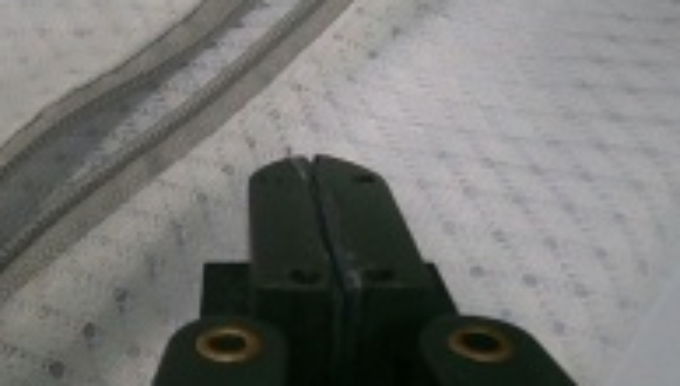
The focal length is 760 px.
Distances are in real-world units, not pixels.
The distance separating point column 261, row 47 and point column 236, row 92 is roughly 0.9 centimeters.
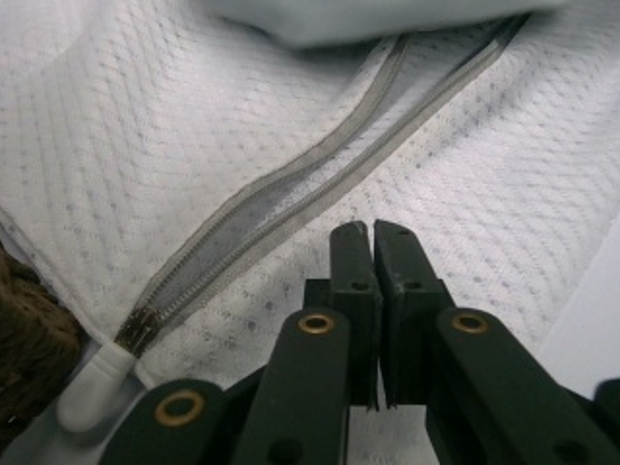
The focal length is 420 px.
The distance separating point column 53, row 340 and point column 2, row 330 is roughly 1.3 centimeters.
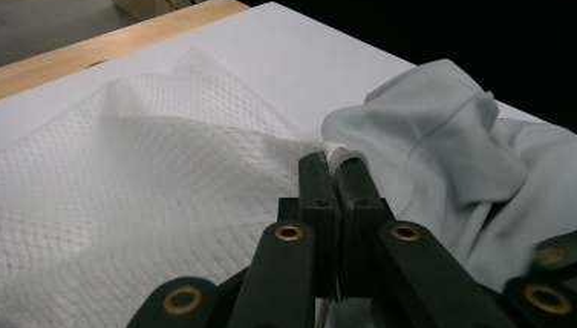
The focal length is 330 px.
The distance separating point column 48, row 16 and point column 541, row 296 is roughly 197.5 centimeters.
